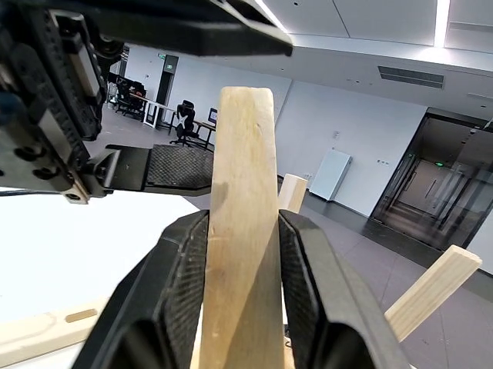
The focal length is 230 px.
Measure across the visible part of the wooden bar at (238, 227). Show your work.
Physical size ≈ 2.7 cm
Edge pixels: (209, 227), (277, 227)
Size in the image = 277 - 209 = 68 px
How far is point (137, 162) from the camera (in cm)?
12.4
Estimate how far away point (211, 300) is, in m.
0.09
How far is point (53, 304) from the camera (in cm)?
27.1
